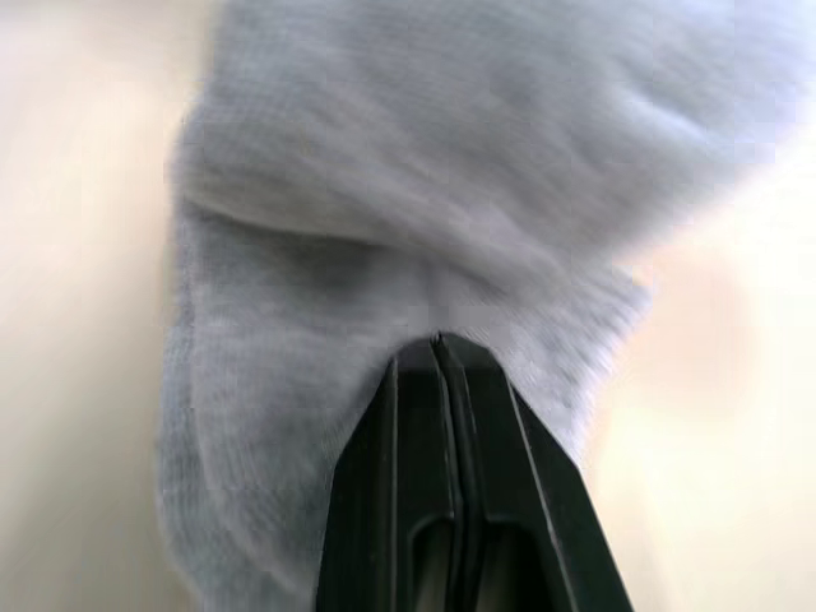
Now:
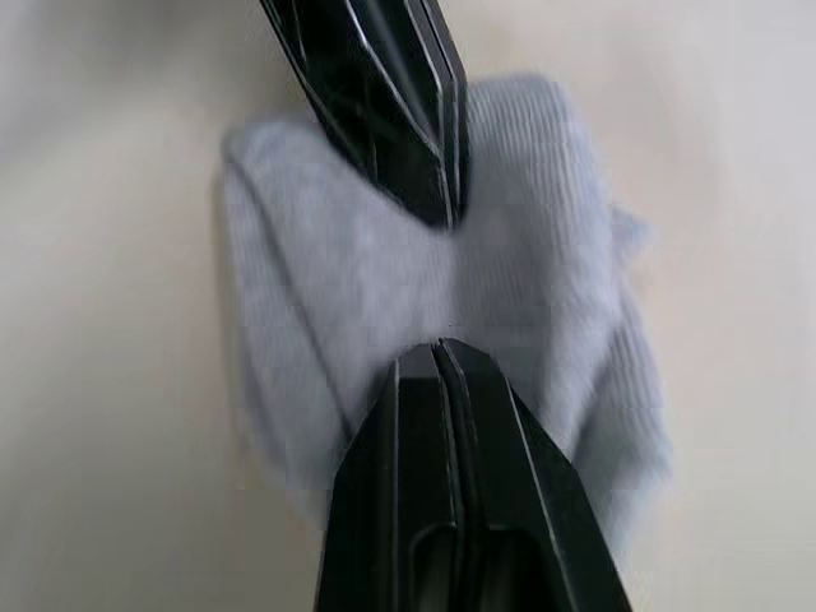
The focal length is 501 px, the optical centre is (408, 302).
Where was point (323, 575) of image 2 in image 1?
on the gripper
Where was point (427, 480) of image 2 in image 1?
on the gripper
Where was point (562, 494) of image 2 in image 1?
on the gripper
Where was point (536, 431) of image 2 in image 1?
on the gripper
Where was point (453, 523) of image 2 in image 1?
on the gripper
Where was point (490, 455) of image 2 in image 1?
on the gripper
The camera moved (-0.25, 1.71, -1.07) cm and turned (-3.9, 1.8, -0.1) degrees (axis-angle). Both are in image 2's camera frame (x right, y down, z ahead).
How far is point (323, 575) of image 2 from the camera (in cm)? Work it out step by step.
In image 1: it moves with the camera, so can't triangulate
Estimated depth ≈ 5.3 cm
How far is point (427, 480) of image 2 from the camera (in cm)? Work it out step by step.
In image 1: it moves with the camera, so can't triangulate
Estimated depth ≈ 6.0 cm
